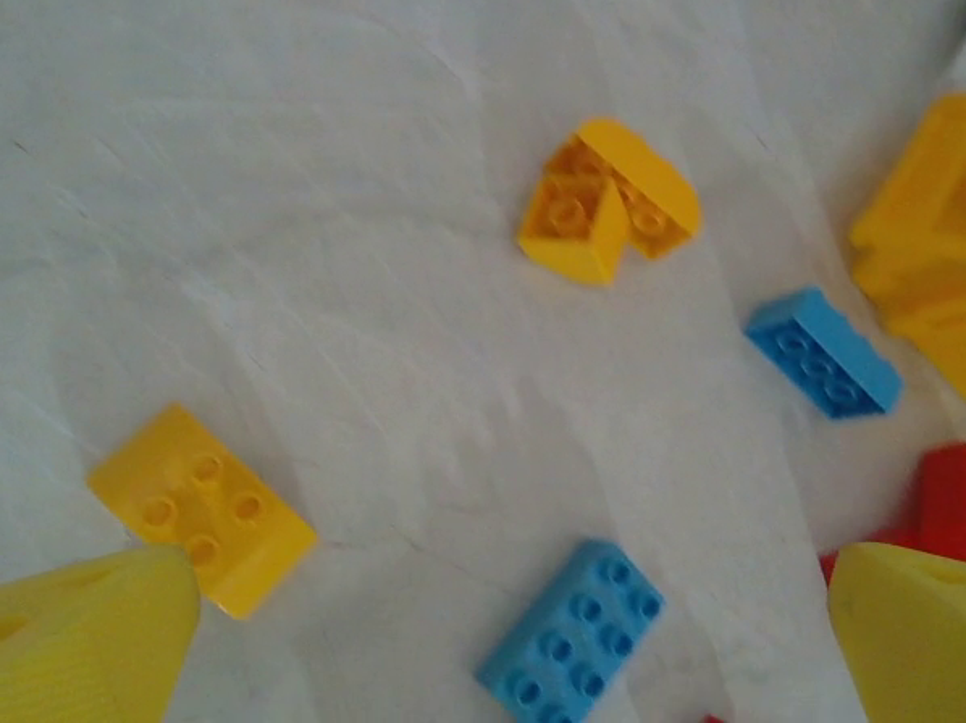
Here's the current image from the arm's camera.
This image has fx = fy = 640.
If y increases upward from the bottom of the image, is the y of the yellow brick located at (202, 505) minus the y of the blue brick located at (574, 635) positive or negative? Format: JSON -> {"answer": "positive"}
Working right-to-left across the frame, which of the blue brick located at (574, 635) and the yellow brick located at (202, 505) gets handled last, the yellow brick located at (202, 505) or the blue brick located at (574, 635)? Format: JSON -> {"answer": "the yellow brick"}
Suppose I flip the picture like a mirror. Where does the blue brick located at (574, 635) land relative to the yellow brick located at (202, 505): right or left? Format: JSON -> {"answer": "left"}
